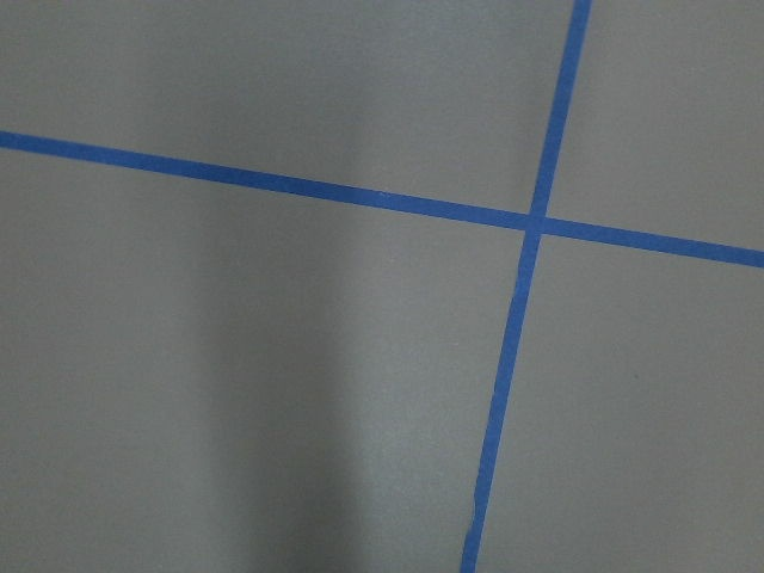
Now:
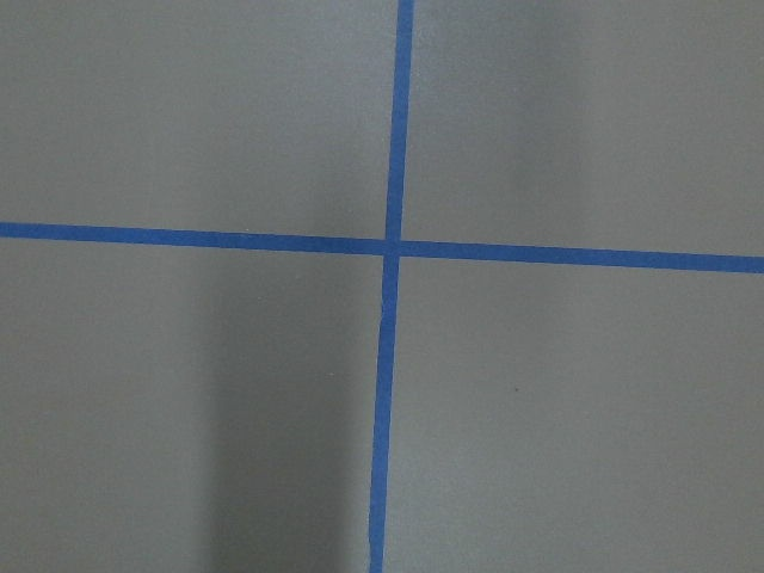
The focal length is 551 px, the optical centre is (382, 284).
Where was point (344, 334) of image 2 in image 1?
[474, 306]
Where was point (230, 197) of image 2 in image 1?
[372, 151]
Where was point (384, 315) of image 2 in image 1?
[518, 291]
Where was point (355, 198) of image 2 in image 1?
[503, 167]
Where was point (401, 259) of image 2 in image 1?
[543, 237]
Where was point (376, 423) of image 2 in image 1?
[495, 393]
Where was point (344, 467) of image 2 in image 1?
[458, 431]
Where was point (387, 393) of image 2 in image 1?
[509, 366]
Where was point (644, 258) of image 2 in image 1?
out of view
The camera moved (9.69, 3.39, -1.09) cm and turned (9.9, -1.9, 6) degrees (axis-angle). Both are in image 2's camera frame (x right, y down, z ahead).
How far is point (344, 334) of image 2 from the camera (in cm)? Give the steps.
Same point in image 1: (474, 306)
Lens distortion: small
Corrected for the turn = (474, 306) rotated by (-9.9, 1.9, -6) degrees = (502, 392)
Disparity in x = 502 - 344 = 158 px
Pixels from centre = 502 - 382 = 120 px
Depth = (focal length * move right - pixels from centre * move ahead) / disparity = (551 * 9.69 - 120 * (-1.09)) / 158 = (5339.19 - (-130.8)) / 158 = 5469.99 / 158 = 34.6 cm
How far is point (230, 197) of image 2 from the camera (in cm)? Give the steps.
Same point in image 1: (372, 151)
Lens distortion: small
Corrected for the turn = (372, 151) rotated by (-9.9, 1.9, -6) degrees = (382, 249)
Disparity in x = 382 - 230 = 152 px
Pixels from centre = 382 - 382 = 0 px
Depth = (focal length * move right - pixels from centre * move ahead) / disparity = (551 * 9.69 - 0 * (-1.09)) / 152 = (5339.19 - 0) / 152 = 5339.19 / 152 = 35.1 cm
